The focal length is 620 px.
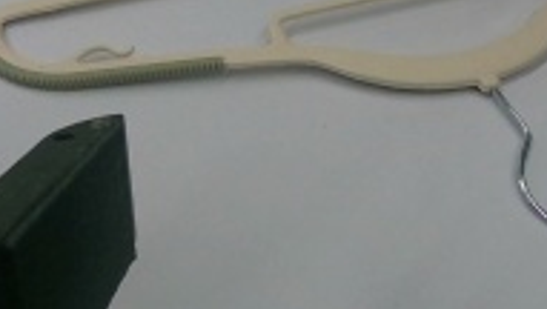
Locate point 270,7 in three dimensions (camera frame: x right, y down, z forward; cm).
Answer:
(-0.1, -7.4, 30.6)

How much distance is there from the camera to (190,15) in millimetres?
306

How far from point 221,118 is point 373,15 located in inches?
3.76

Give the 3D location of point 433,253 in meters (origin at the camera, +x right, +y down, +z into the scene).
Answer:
(0.054, 0.033, 0.206)

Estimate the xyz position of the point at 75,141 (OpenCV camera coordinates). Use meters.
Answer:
(-0.028, -0.002, 0.090)

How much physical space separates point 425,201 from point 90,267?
0.155 metres

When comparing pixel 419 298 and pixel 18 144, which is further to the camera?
pixel 18 144

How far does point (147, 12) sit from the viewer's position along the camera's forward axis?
1.016 ft

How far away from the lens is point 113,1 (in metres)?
0.320

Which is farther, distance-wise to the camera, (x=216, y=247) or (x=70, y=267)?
(x=216, y=247)

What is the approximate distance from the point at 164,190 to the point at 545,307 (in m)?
0.135

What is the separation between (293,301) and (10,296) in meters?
0.138

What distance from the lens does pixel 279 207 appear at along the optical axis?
0.224 meters

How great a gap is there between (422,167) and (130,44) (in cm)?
14.9

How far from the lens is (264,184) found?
0.758 feet

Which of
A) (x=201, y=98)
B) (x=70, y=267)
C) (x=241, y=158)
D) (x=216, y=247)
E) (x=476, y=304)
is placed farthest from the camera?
(x=201, y=98)

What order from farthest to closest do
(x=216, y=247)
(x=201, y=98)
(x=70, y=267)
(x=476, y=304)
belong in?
(x=201, y=98) > (x=216, y=247) > (x=476, y=304) > (x=70, y=267)

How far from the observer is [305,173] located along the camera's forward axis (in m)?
0.234

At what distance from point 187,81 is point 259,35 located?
4.3 cm

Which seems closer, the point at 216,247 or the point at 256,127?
the point at 216,247

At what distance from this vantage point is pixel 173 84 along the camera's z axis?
0.891 feet

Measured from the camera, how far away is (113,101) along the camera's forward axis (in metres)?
0.268

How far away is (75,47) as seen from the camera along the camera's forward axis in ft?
0.971
